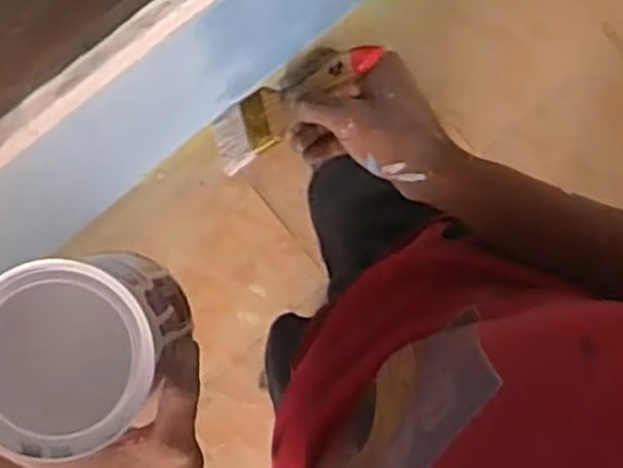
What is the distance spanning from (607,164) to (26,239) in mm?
1148

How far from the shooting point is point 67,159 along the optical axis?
124.4 centimetres

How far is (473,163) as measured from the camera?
521 millimetres

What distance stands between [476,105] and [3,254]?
3.146ft

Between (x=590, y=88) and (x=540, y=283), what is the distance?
1.205 metres

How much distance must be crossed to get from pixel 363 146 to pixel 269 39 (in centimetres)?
85.2

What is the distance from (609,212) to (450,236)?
0.469ft

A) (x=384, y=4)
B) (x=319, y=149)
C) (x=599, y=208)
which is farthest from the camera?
(x=384, y=4)

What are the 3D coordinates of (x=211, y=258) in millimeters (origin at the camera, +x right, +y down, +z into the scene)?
(-197, 48, 1553)

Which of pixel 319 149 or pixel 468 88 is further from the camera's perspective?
pixel 468 88

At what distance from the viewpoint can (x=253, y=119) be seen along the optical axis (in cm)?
61.6

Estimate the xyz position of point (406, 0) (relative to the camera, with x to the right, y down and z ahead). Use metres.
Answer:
(0.191, -0.471, 1.546)

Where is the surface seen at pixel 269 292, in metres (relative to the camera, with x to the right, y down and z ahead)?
(-0.083, 0.114, 1.543)

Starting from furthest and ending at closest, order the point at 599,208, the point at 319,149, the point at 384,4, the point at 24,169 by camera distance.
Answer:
the point at 384,4 → the point at 24,169 → the point at 319,149 → the point at 599,208

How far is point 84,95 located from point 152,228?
1.932ft

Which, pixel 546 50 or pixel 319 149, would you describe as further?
pixel 546 50

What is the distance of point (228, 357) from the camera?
61.85 inches

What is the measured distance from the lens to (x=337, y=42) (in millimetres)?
1500

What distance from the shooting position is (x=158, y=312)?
45.8 centimetres

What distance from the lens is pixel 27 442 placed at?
42.7cm

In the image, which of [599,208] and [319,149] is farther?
[319,149]

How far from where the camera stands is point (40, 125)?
0.978m

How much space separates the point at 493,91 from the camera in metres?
1.610
